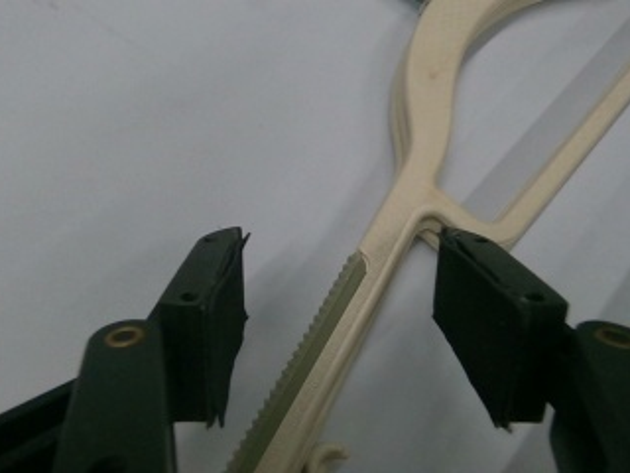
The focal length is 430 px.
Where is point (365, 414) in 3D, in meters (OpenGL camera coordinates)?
(0.013, -0.046, -0.112)

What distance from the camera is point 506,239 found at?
13.0cm

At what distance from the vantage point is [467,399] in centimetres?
11.4

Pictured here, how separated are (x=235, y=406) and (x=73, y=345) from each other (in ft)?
0.157

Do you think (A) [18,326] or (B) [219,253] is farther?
(A) [18,326]

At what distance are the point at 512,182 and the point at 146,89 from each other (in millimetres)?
128

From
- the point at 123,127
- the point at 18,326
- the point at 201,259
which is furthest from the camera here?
the point at 123,127

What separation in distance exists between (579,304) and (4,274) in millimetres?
167

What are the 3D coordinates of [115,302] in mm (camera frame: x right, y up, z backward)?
(-57, -19, -119)

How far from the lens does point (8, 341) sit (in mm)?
114

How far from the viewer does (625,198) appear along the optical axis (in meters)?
0.139

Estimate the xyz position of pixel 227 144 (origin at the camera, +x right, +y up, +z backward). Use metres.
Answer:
(-0.029, 0.030, -0.141)

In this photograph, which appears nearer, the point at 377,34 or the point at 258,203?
the point at 258,203

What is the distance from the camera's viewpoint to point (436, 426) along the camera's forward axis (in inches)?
4.38

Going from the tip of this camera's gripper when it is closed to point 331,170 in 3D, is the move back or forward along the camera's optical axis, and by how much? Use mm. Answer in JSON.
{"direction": "forward", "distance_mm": 25}

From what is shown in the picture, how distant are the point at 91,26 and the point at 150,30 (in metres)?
0.023

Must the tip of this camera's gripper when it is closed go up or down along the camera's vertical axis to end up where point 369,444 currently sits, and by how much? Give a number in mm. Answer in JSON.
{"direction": "down", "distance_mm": 45}

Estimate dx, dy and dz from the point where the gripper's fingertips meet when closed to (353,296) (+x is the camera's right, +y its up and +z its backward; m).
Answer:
(0.006, -0.009, -0.006)

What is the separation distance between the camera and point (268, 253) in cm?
12.7

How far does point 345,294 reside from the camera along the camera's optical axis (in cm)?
12.0

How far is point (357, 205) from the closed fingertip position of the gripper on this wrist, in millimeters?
28

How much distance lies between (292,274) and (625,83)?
13.6cm

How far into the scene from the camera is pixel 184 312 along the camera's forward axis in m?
0.069

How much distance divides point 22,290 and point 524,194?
15.4cm

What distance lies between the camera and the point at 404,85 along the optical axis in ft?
0.487

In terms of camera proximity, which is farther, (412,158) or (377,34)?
(377,34)

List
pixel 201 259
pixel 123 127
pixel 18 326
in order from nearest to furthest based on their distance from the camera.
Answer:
pixel 201 259
pixel 18 326
pixel 123 127
